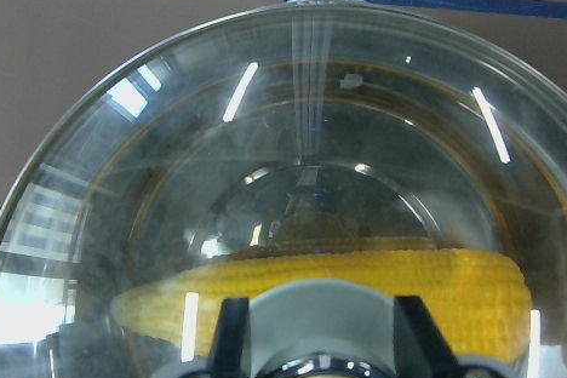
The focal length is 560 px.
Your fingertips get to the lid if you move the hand 9mm right, 42mm up and 116mm forward.
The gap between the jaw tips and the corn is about 92mm.
